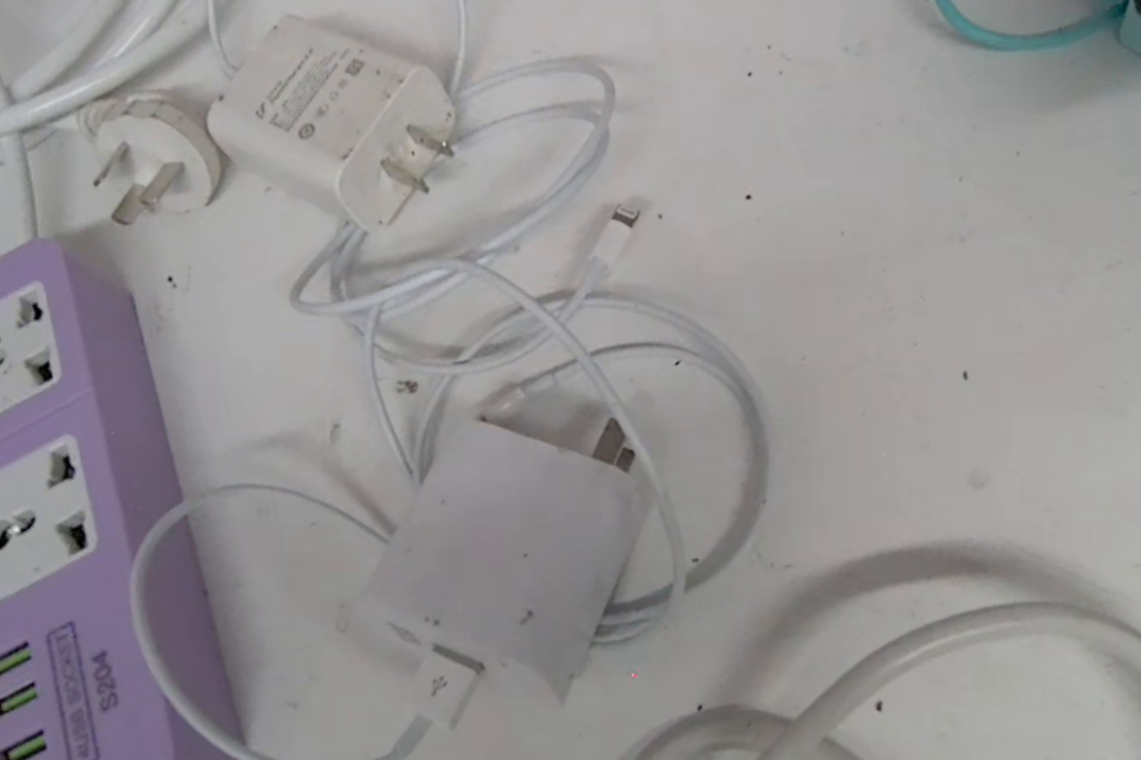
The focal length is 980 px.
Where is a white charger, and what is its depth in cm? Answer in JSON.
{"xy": [334, 116], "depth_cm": 28.0}
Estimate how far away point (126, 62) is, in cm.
32.1
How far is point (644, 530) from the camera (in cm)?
25.4
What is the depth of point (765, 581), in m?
0.244
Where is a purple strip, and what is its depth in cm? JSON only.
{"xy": [60, 561], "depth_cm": 24.5}
